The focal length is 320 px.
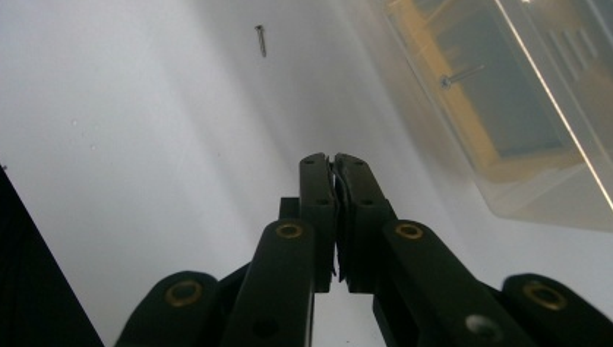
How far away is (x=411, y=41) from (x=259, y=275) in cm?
25.1

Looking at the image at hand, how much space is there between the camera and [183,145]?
240 millimetres

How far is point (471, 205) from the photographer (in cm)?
27.3

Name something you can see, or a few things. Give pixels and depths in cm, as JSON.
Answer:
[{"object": "screw", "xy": [261, 40], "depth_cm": 25.5}]

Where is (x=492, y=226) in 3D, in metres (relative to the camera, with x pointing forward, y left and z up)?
(0.274, -0.161, -0.046)

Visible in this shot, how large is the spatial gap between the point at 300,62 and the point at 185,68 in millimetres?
91

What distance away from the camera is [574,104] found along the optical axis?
17.2 centimetres

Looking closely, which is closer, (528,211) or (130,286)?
(130,286)

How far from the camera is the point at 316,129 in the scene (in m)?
0.26

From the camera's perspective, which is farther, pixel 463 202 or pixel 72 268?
pixel 463 202

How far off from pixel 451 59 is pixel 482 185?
0.364 ft

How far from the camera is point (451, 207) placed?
0.887 feet

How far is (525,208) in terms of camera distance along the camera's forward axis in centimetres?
27.8

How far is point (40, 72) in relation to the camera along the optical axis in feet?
0.74

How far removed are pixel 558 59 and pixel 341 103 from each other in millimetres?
141

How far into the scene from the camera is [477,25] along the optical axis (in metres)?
0.21

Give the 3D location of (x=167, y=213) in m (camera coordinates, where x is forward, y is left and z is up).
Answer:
(0.236, 0.104, -0.030)

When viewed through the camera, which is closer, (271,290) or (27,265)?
(271,290)
